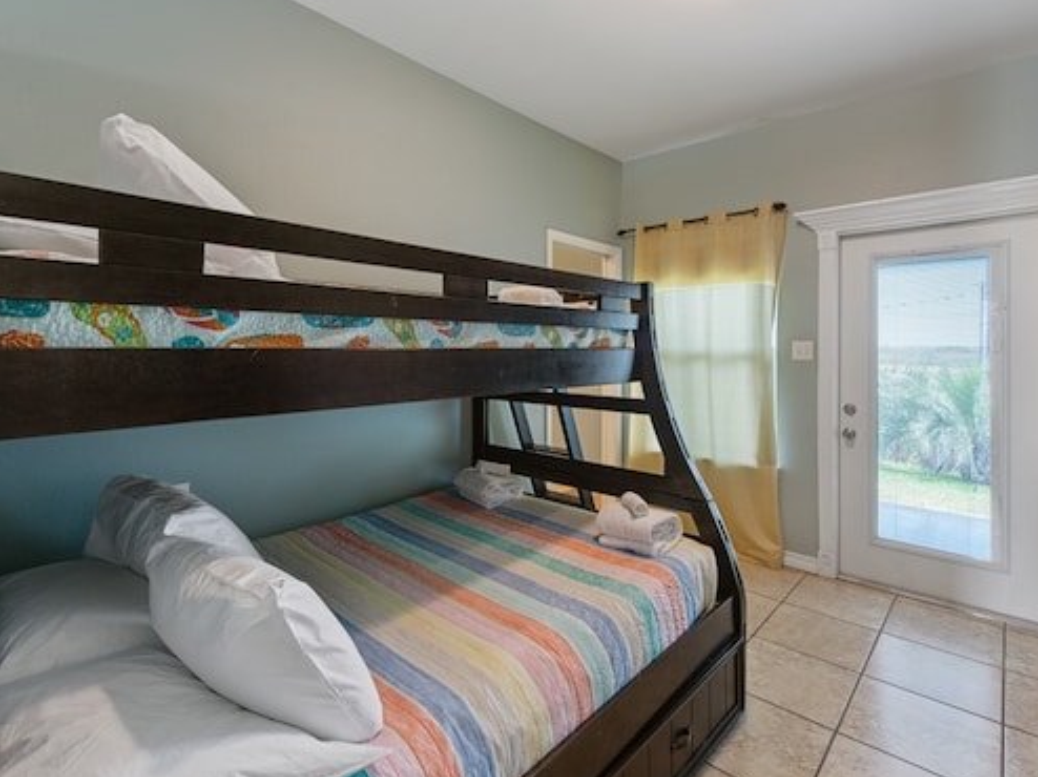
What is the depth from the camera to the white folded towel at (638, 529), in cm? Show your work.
Opposite edges: (596, 518), (680, 539)
Real size across the view ≈ 29.4 cm
Size in pixels = sqrt((680 - 596)^2 + (539 - 518)^2) = 87 px
Focal length ≈ 530 px
Distance from the camera = focal length * real size / size in pixels = 530 * 29.4 / 87 = 179.1 cm
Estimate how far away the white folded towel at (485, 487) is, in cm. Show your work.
Opposite edges: (453, 483), (526, 483)
Real size across the view ≈ 32.1 cm
Size in pixels = 526 - 453 = 73 px
Distance from the camera = focal length * real size / size in pixels = 530 * 32.1 / 73 = 233.1 cm
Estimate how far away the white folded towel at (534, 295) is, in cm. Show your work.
Opposite edges: (497, 292), (563, 297)
Real size across the view ≈ 20.9 cm
Size in pixels = sqrt((563 - 497)^2 + (297 - 292)^2) = 66 px
Distance from the camera = focal length * real size / size in pixels = 530 * 20.9 / 66 = 167.8 cm
